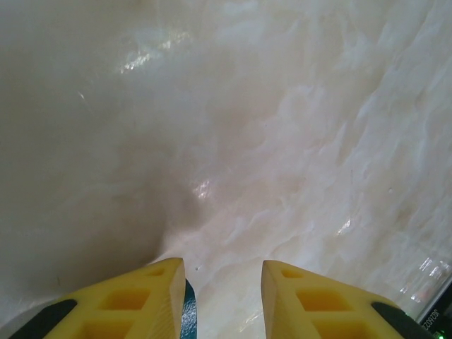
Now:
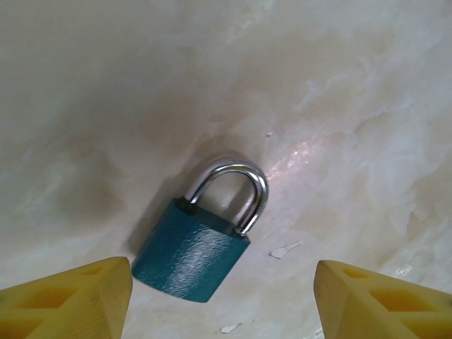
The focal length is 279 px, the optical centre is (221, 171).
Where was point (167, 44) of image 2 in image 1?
[101, 194]
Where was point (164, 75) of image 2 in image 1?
[95, 224]
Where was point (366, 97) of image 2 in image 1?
[281, 227]
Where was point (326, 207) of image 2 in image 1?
[242, 321]
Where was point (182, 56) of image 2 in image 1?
[117, 205]
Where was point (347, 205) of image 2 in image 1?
[259, 316]
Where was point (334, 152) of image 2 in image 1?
[253, 274]
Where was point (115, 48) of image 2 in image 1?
[36, 199]
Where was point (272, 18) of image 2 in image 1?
[212, 168]
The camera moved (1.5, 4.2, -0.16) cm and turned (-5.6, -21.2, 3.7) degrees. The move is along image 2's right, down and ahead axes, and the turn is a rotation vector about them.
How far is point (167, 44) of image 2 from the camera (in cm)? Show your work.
In image 1: (101, 194)
Lens distortion: small
With the camera's turn undone = (101, 194) rotated by (5.6, 21.2, -3.7) degrees = (212, 170)
Shift in y = 170 − 44 = 126 px
Pixels from centre = 170 − 171 = -1 px
Depth = (focal length × move down − pixels from centre × move ahead) / shift = (279 × 4.2 − (-1) × (-0.16)) / 126 = (1171.8 − 0.16) / 126 = 1171.64 / 126 = 9.3 cm
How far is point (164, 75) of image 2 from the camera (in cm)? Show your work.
In image 1: (95, 224)
Lens distortion: small
With the camera's turn undone = (95, 224) rotated by (5.6, 21.2, -3.7) degrees = (209, 197)
Shift in y = 197 − 75 = 122 px
Pixels from centre = 197 − 171 = 26 px
Depth = (focal length × move down − pixels from centre × move ahead) / shift = (279 × 4.2 − 26 × (-0.16)) / 122 = (1171.8 − (-4.16)) / 122 = 1175.96 / 122 = 9.6 cm
